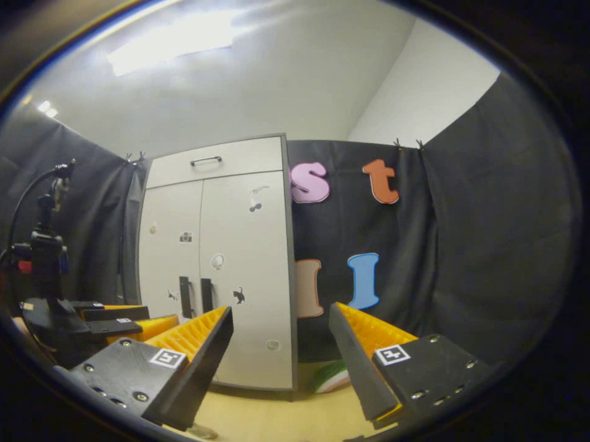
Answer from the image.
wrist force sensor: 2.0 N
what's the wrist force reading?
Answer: 2.0 N
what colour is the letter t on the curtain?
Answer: The t is orange-red.
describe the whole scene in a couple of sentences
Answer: A pale cabinet with a top drawer, two doors and small stickers stands on a light yellowish surface, with black fabric hung around it and large colourful letters to its right. Black and yellow gripper fingers with printed markers reach in from the bottom, and more robot hardware is visible on the left. A bright light shines from the ceiling above.
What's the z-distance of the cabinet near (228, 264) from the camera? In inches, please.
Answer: 19.9 inches.
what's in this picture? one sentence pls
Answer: A wide-angle view past a gripper's black and yellow fingers shows a pale cabinet with stickers in front of black curtains with big letters on them.
